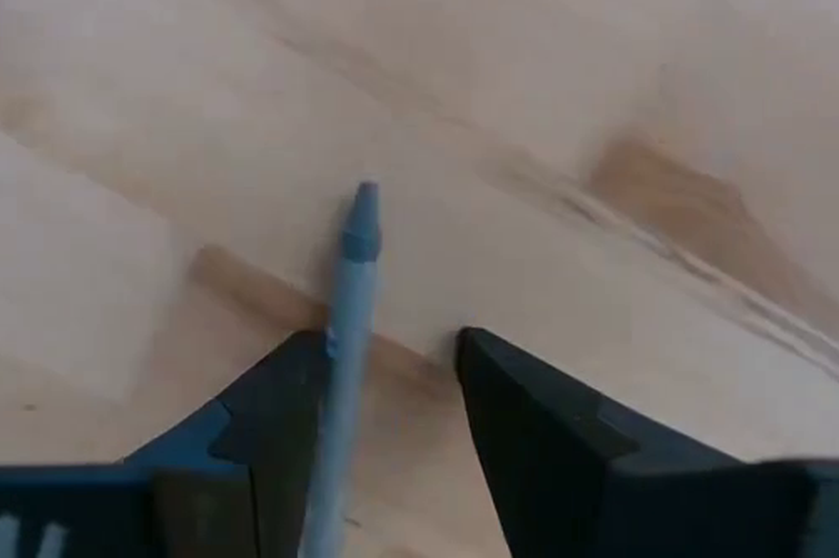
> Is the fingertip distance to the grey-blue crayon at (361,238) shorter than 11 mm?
no
